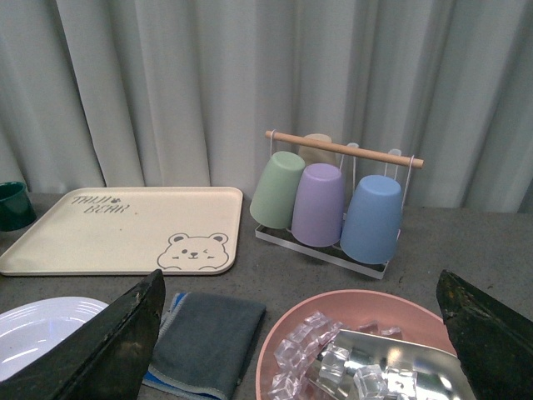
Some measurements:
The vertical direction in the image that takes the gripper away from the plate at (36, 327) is up.
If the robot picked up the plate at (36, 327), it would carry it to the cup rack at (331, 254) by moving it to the right in the frame.
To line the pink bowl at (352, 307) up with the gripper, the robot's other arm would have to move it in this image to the left.
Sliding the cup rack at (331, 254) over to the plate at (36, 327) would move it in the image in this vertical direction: down.
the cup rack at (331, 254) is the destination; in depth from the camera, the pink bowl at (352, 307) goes farther
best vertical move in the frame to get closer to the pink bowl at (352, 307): down
